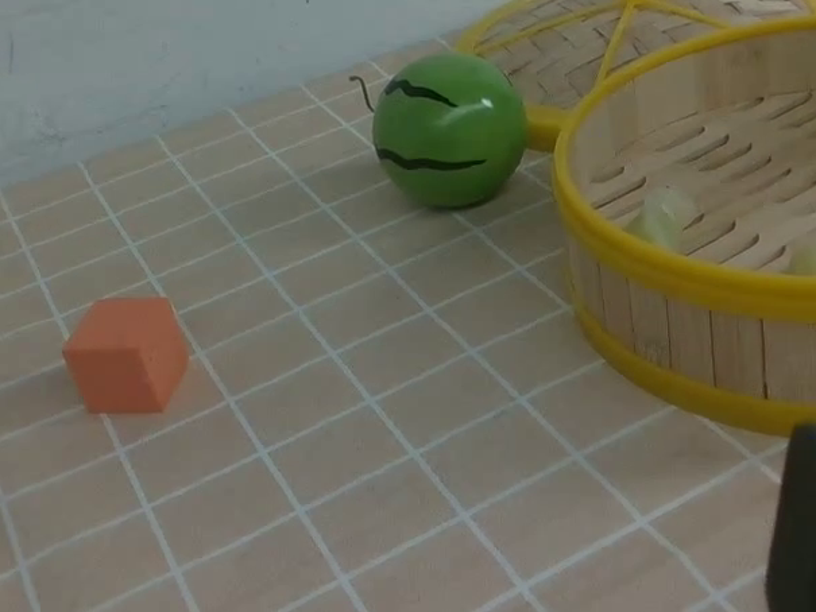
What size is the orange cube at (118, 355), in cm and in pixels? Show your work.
Real size: about 5.1 cm
Endpoints: (64, 355), (186, 355)
Size in the image = 186 - 64 = 122 px
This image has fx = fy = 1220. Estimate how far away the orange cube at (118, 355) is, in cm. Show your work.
Distance from the camera = focal length * real size / size in the image = 1220 * 5.1 / 122 = 51.0 cm
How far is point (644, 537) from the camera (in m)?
0.407
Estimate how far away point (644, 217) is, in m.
0.483
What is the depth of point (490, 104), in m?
0.573
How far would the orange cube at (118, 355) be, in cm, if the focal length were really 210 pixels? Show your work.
Distance from the camera = focal length * real size / size in the image = 210 * 5.1 / 122 = 8.8 cm
